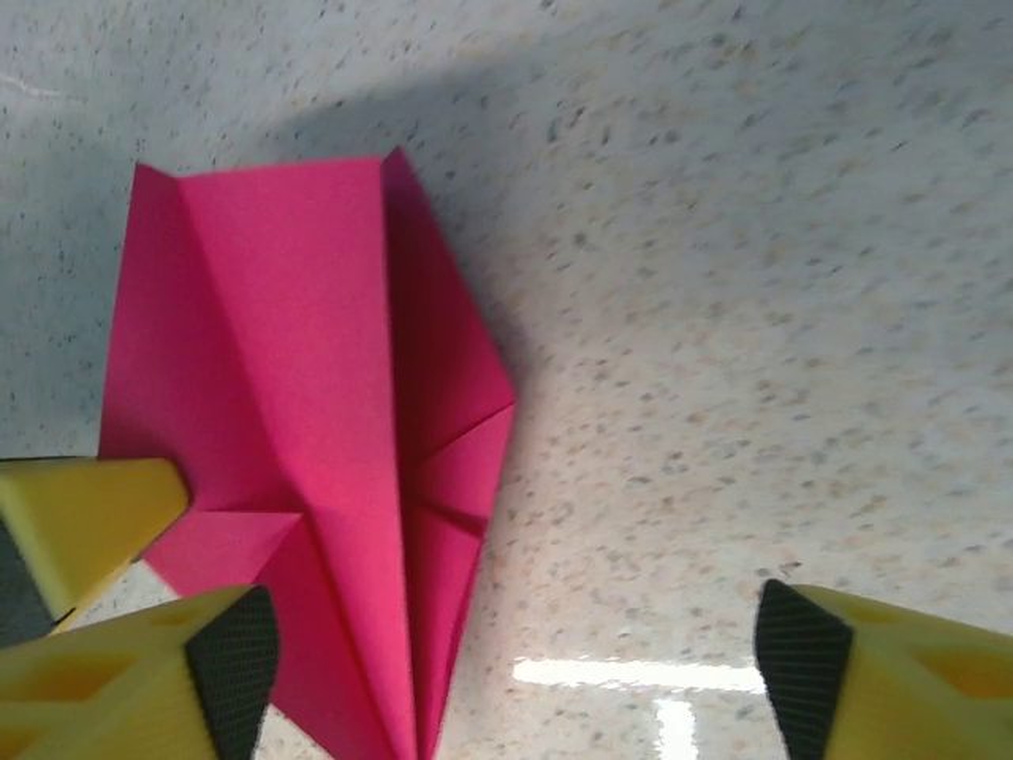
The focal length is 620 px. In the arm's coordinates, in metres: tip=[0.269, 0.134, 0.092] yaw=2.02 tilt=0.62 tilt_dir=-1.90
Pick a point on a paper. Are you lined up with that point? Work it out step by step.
Paper: at (304, 357)
Where the gripper would land if lowered straight down: (658, 502)
Error right in the image ≈ -0.079 m
Error up in the image ≈ 0.040 m
Image right, in the arm's axes = (cos(yaw), sin(yaw)) = (cos(2.02), sin(2.02)) = (-0.434, 0.901)
Image up, in the arm's axes = (-sin(yaw), cos(yaw)) = (-0.901, -0.434)
Move = error right * image right + error up * image up = -0.079 * (-0.434, 0.901) + 0.040 * (-0.901, -0.434) = (-0.002, -0.089) m
Goal = tip + move = (0.269, 0.134) + (-0.002, -0.089) = (0.267, 0.045) m
Length of the move = sqrt((-0.002)^2 + (-0.089)^2) = 0.089 m
Lined up (within 0.02 m)? 0.089 >= 0.02, so no
